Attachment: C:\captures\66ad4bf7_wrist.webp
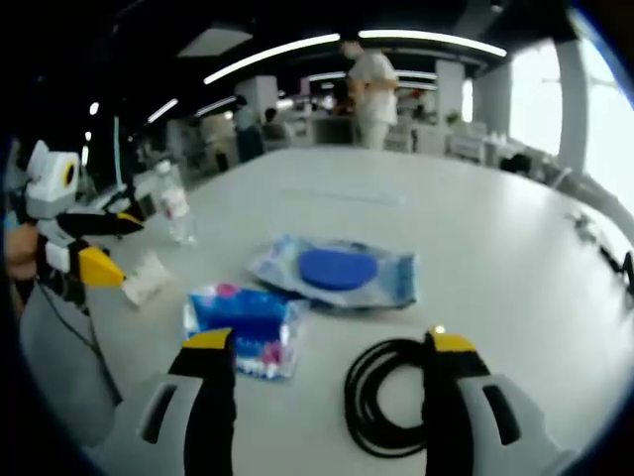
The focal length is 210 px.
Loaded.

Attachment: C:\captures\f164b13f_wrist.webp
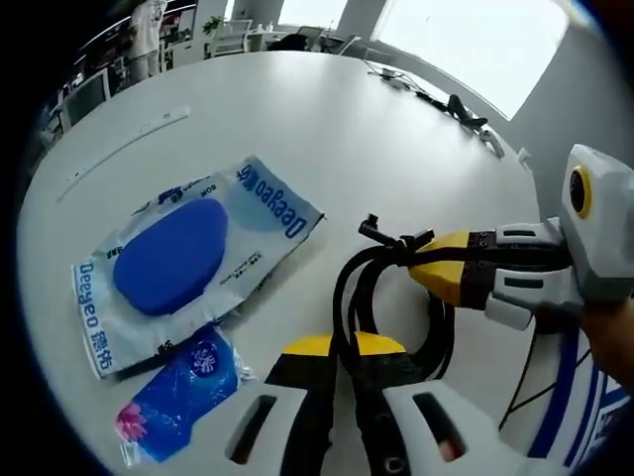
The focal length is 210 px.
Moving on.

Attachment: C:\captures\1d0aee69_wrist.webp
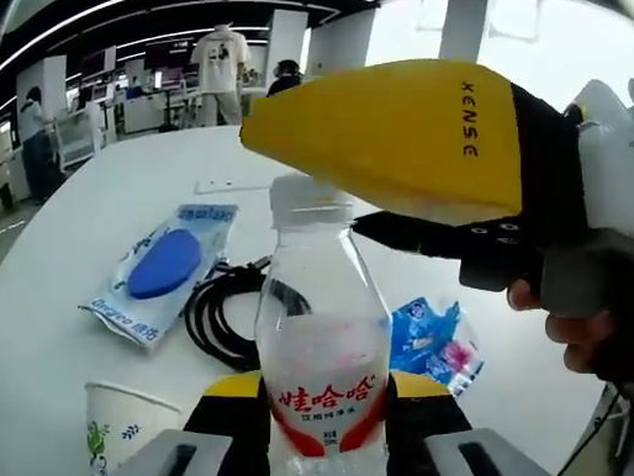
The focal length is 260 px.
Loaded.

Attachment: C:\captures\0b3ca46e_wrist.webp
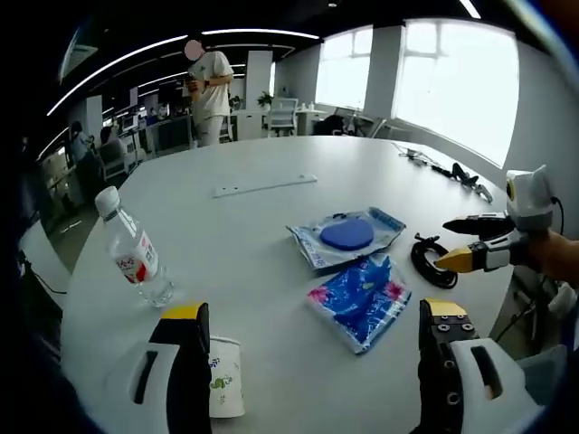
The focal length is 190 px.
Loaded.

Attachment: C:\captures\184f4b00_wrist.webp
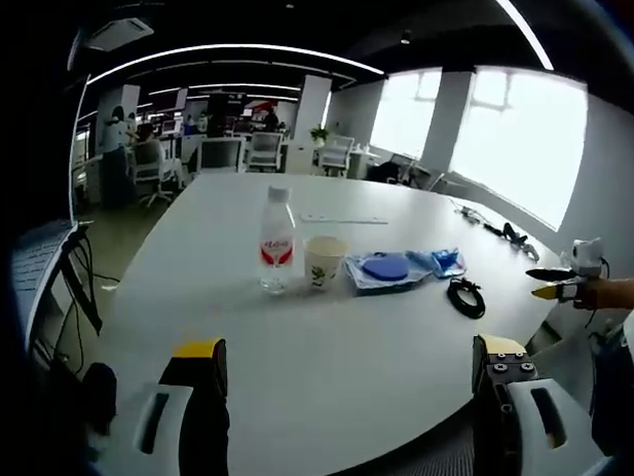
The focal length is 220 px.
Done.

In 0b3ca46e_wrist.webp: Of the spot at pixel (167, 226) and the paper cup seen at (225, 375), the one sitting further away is the spot at pixel (167, 226).
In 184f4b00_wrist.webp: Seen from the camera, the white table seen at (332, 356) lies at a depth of 26 centimetres.
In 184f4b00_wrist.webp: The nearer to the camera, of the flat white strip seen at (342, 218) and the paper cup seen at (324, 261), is the paper cup.
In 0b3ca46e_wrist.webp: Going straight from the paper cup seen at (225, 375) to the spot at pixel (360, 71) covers 385 centimetres.
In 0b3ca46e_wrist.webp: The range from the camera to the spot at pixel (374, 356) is 18 centimetres.
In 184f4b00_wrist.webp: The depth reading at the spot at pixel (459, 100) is 212 centimetres.
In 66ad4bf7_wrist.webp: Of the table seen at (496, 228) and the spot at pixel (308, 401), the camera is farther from the table seen at (496, 228).
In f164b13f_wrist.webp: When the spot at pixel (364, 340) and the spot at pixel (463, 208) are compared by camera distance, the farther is the spot at pixel (463, 208).
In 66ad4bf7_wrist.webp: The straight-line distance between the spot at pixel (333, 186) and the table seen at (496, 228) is 42 centimetres.
